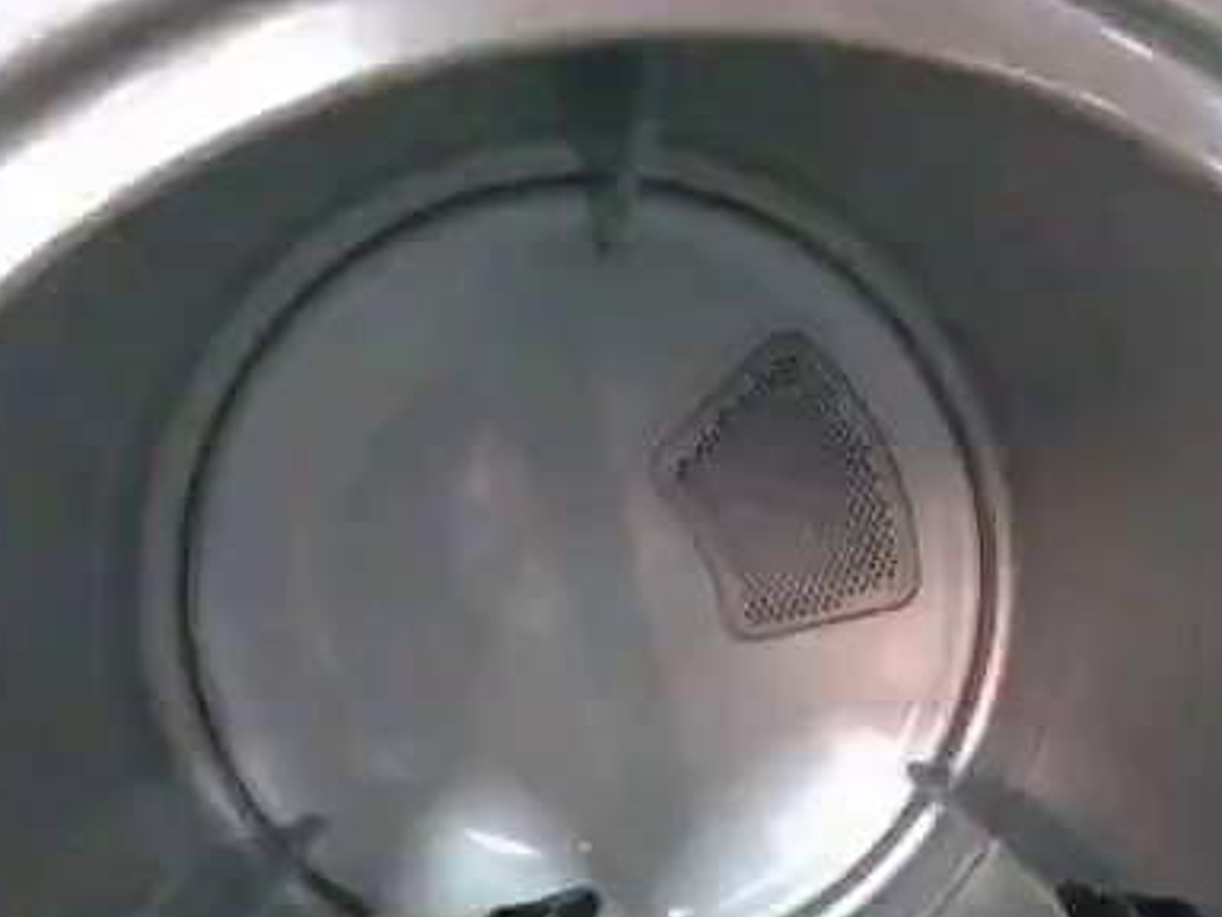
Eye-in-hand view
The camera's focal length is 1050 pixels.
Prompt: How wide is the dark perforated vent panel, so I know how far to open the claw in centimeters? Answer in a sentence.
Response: The dark perforated vent panel has a width of 15.2cm.

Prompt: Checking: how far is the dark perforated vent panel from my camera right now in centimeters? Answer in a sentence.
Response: The dark perforated vent panel appears at a camera distance of 74.4cm.

